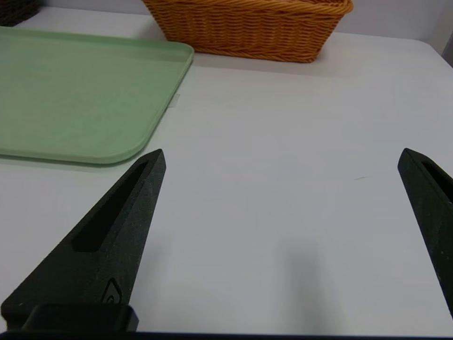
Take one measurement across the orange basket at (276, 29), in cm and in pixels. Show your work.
Physical size ~ 23.8 cm
Edge pixels: (163, 31), (331, 31)
Size in pixels = 331 - 163 = 168 px
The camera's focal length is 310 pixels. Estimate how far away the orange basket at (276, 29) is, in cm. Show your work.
Distance from the camera = focal length * physical size / size in pixels = 310 * 23.8 / 168 = 43.9 cm
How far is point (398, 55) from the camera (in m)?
0.509
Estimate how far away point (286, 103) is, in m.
0.368
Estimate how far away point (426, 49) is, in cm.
54.1
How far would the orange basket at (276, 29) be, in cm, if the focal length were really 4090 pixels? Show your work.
Distance from the camera = focal length * physical size / size in pixels = 4090 * 23.8 / 168 = 579.4 cm
